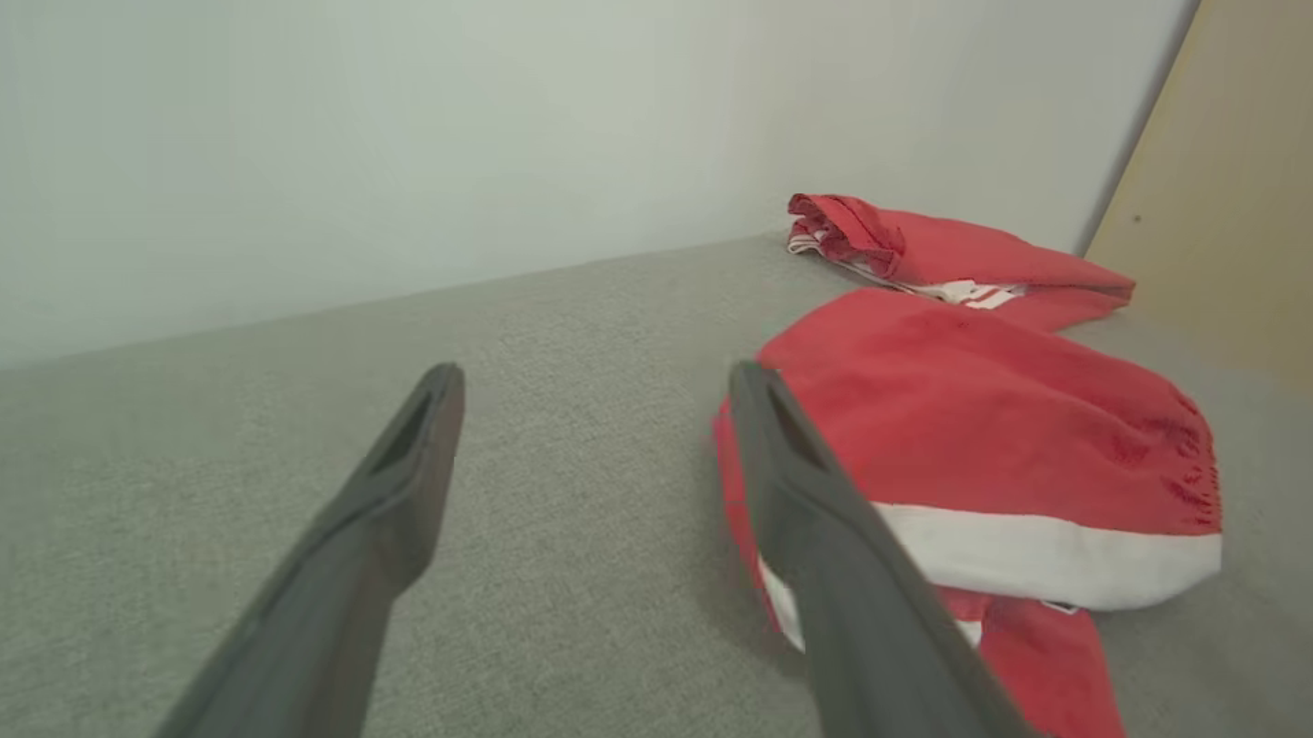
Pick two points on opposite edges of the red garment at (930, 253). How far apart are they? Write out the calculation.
Actual size ≈ 23.6 cm
Opposite edges: (791, 213), (1117, 308)
Apparent size = sqrt((1117 - 791)^2 + (308 - 213)^2) = 340 px
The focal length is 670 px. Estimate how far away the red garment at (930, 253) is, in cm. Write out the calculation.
Depth = focal length * actual size / apparent size = 670 * 23.6 / 340 = 46.5 cm
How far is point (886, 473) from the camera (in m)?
0.204
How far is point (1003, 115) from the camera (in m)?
0.874
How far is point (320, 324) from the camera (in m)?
0.347
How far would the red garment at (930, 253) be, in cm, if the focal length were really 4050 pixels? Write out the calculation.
Depth = focal length * actual size / apparent size = 4050 * 23.6 / 340 = 281.1 cm
